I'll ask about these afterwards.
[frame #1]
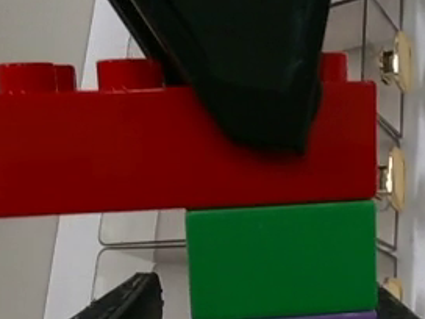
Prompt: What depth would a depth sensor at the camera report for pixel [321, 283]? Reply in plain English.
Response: Approximately 10.2 centimetres.

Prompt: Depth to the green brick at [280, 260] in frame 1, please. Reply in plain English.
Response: It's roughly 10.1 centimetres from the lens.

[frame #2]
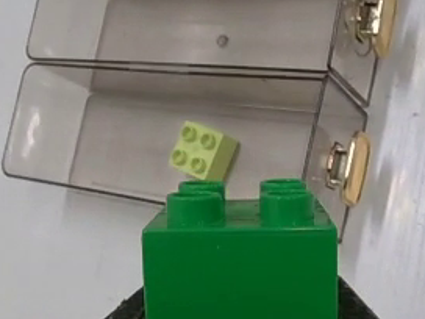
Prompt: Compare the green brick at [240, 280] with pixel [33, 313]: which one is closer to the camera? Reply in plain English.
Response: The green brick at [240, 280] is in front.

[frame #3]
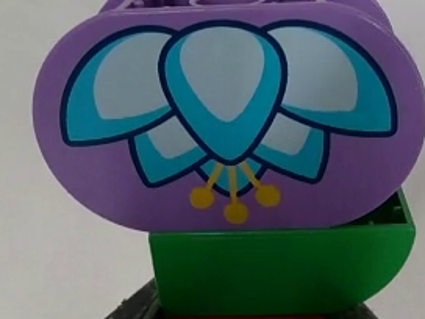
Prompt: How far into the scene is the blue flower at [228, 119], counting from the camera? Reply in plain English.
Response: Approximately 9.8 centimetres.

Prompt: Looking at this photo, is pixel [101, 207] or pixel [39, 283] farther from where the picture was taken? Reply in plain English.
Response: Pixel [39, 283], I'd say.

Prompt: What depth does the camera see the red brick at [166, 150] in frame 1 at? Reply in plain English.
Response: It's roughly 9.9 centimetres from the lens.

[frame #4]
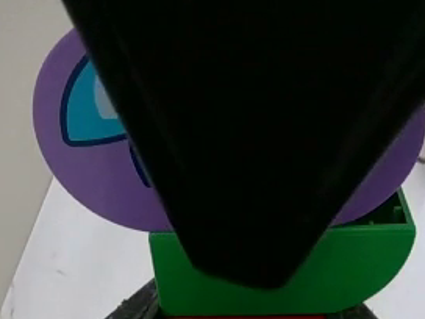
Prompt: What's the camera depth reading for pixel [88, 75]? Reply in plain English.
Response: It's 9.9 centimetres away.

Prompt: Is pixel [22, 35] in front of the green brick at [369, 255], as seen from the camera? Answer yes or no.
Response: No.

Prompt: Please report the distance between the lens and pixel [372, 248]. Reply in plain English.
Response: 10.5 centimetres from the camera.

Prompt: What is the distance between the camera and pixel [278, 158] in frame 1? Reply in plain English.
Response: The camera is 9.9 centimetres from pixel [278, 158] in frame 1.

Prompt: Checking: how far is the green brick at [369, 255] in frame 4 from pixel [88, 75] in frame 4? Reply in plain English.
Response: roughly 5.6 centimetres

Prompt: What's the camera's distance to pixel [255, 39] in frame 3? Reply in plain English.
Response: The depth is 9.2 centimetres.

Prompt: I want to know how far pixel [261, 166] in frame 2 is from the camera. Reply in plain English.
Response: Roughly 38.5 centimetres from the viewpoint.

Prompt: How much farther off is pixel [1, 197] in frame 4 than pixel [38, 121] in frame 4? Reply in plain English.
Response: Pixel [1, 197] in frame 4 is farther by 50.4 centimetres.

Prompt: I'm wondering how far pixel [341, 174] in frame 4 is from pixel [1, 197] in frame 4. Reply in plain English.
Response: I'd say 58.4 centimetres.

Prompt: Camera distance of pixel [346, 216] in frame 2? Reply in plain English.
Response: 34.6 centimetres.

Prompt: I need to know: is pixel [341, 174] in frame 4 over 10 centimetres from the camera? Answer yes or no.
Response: No.

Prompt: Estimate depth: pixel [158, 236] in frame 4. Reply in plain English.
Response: Around 10.9 centimetres.

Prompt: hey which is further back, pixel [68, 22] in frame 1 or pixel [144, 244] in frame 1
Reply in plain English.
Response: That's pixel [68, 22] in frame 1.

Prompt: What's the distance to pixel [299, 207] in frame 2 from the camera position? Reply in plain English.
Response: Approximately 10.3 centimetres.

